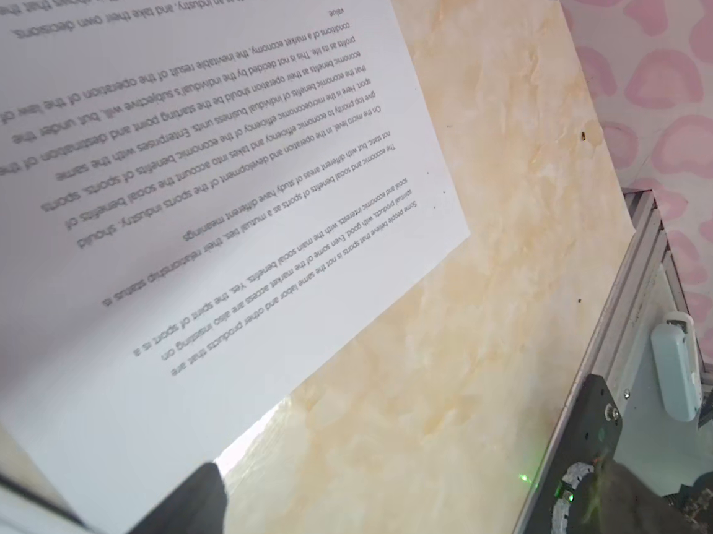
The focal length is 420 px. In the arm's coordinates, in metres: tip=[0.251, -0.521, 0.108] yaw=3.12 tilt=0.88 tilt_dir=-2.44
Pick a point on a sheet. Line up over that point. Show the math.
Sheet: pixel (140, 184)
Spot straight below the gripper: (242, 402)
Gap right in the image ≈ -0.037 m
Gap up in the image ≈ 0.076 m
Image right, in the arm's axes = (cos(yaw), sin(yaw)) = (cos(3.12), sin(3.12)) = (-1.000, 0.022)
Image up, in the arm's axes = (-sin(yaw), cos(yaw)) = (-0.022, -1.000)
Move = gap right × image right + gap up × image up = -0.037 × (-1.000, 0.022) + 0.076 × (-0.022, -1.000) = (0.035, -0.077) m
New position = tip + move = (0.251, -0.521) + (0.035, -0.077) = (0.286, -0.598) m
Length of the move = √(0.035² + (-0.077)²) = 0.085 m
Lined up to begin with (within 0.02 m)? 0.085 ≥ 0.02, so no
